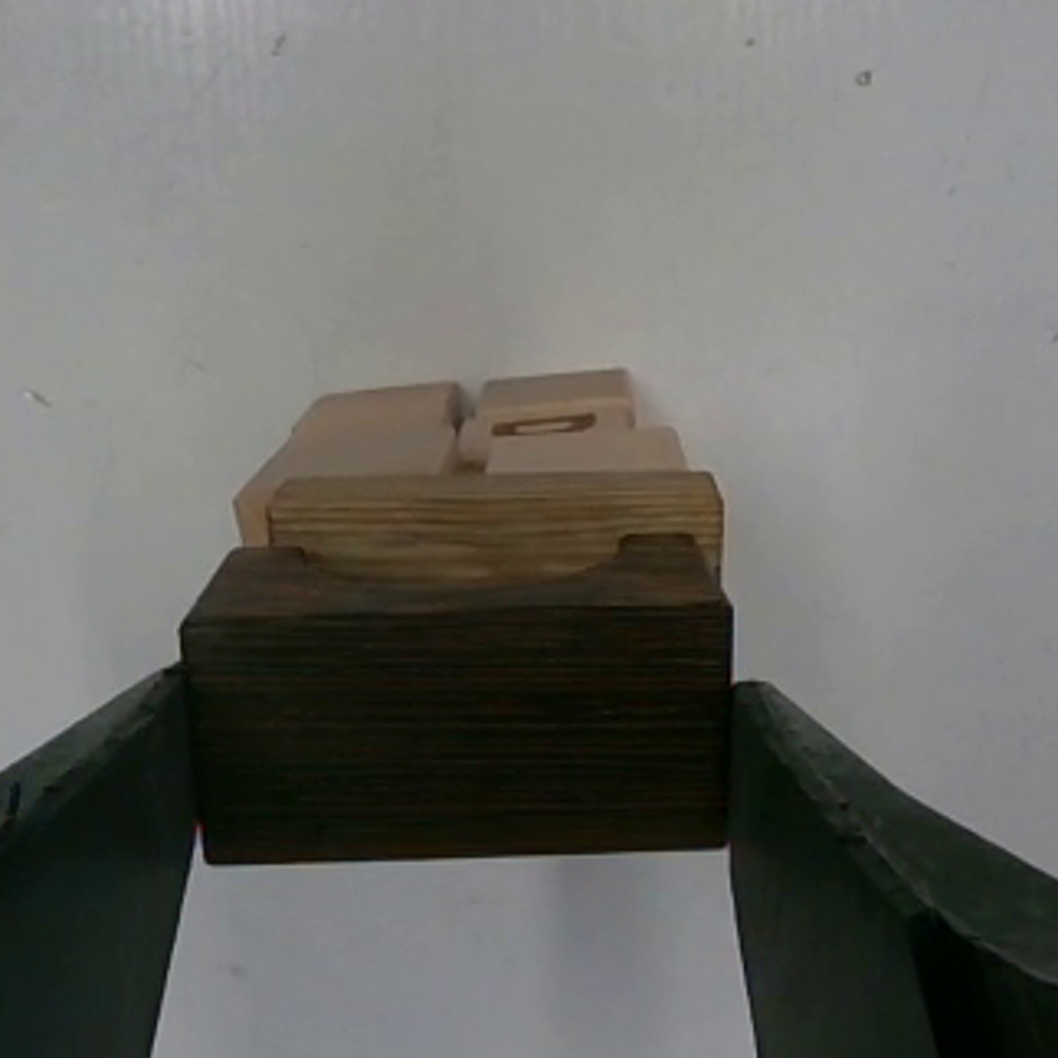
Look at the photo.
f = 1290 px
Operator: I'm wondering whether the dark brown block seen at (375, 722) is less wide than 52 millimetres. Answer yes or no.
Robot: yes
Operator: the depth at the dark brown block seen at (375, 722)? Answer in a sentence.
Robot: It's 140 millimetres away.
